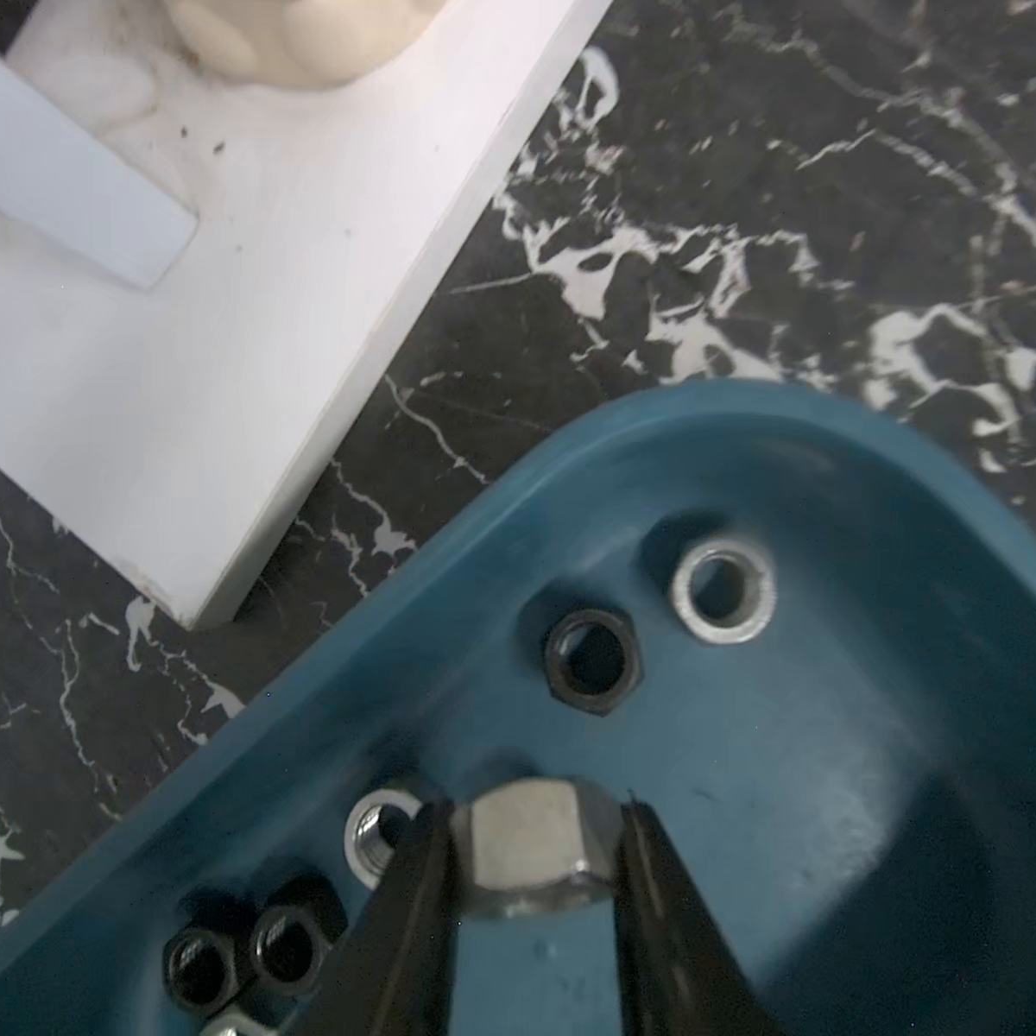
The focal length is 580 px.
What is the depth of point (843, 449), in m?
0.09
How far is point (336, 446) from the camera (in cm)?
16.8
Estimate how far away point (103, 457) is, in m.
0.16
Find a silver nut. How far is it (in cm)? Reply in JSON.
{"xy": [529, 852], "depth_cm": 7.9}
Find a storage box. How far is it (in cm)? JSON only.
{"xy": [896, 671], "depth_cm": 14.2}
